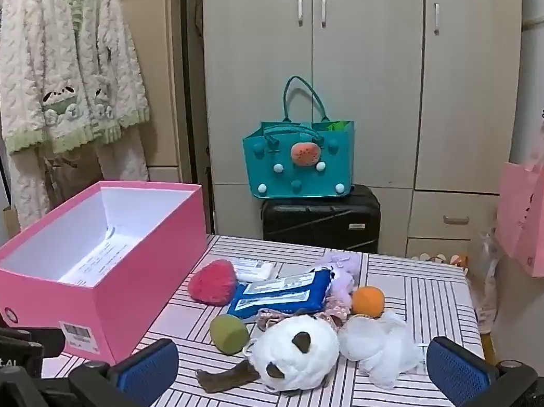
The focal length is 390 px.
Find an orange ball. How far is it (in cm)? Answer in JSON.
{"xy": [368, 301], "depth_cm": 44.8}
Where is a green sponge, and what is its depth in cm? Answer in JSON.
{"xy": [230, 334], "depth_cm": 39.7}
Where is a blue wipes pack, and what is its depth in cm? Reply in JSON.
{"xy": [302, 292], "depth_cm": 43.7}
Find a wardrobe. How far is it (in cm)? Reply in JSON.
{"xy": [389, 1], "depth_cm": 96.4}
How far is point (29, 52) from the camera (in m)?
0.745
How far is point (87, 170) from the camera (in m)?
1.371
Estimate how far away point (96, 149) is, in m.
1.215
